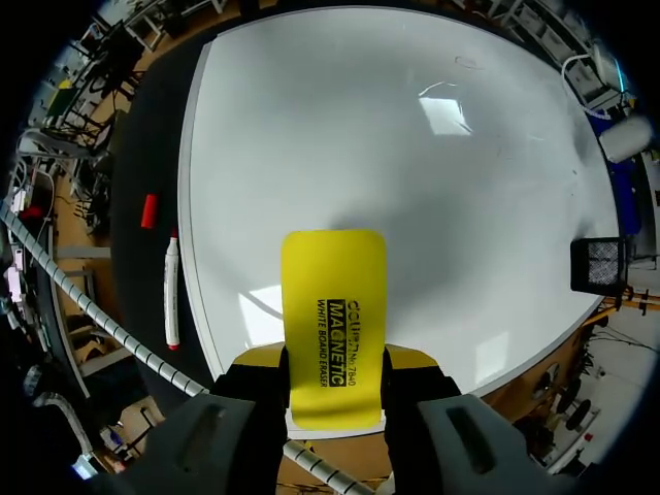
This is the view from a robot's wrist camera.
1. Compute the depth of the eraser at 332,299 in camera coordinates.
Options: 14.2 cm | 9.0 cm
9.0 cm
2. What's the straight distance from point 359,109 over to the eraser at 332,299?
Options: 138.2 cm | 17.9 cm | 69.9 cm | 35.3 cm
17.9 cm
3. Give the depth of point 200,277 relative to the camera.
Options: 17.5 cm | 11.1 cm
17.5 cm
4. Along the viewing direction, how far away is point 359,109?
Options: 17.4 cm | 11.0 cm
17.4 cm
